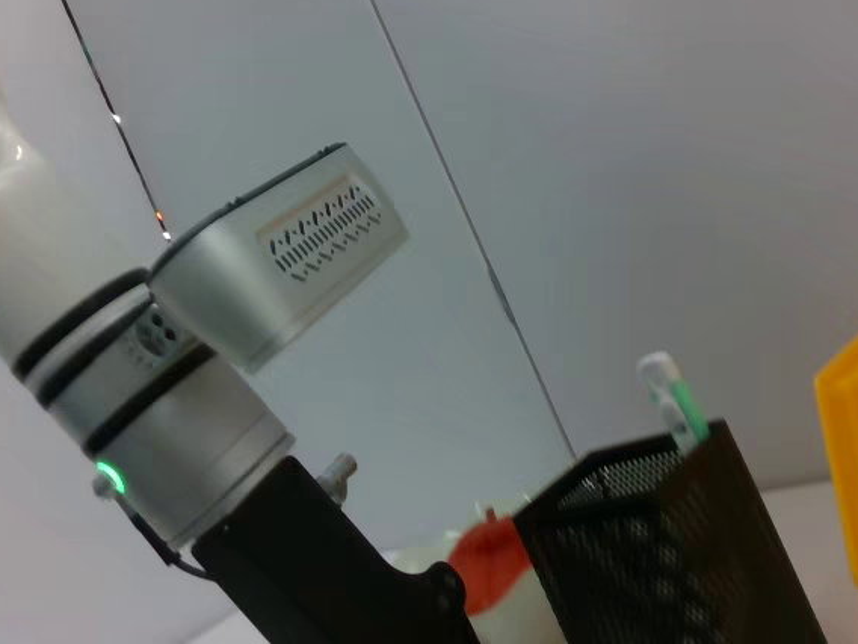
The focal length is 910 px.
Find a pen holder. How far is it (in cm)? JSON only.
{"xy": [654, 544], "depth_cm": 34.7}
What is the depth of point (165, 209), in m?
1.020
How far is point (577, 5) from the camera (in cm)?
63.0
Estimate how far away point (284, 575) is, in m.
0.357
